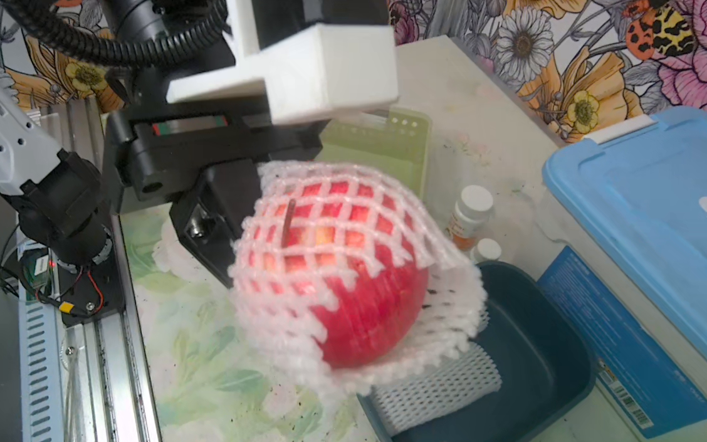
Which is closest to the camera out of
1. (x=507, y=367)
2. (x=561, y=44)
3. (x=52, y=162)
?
(x=52, y=162)

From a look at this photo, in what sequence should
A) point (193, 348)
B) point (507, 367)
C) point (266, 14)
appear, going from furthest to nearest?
point (507, 367), point (193, 348), point (266, 14)

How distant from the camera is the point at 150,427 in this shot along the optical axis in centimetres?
42.5

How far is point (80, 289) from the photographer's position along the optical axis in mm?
485

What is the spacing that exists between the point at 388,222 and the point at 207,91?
8.4 cm

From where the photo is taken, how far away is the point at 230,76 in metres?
0.142

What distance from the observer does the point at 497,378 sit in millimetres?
467

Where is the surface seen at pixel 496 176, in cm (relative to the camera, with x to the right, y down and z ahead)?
(22.3, -6.4, 69.3)

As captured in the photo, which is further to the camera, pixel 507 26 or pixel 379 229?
pixel 507 26

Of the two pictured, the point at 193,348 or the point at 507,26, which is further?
the point at 507,26

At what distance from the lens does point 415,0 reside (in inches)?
34.50

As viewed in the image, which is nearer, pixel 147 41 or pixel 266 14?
pixel 266 14

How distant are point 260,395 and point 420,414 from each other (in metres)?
0.173

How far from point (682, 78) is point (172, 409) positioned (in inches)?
29.82

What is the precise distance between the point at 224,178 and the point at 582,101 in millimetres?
740

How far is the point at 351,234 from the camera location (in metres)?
0.127

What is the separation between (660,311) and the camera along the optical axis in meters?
0.399

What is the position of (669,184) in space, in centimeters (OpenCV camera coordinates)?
(31.6, -3.4, 45.5)

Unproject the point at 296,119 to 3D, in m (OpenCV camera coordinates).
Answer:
(-0.018, -0.028, 0.127)

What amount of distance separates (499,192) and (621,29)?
0.914 feet

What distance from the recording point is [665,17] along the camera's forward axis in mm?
611

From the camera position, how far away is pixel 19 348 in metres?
0.451

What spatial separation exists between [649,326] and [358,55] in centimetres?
42.7
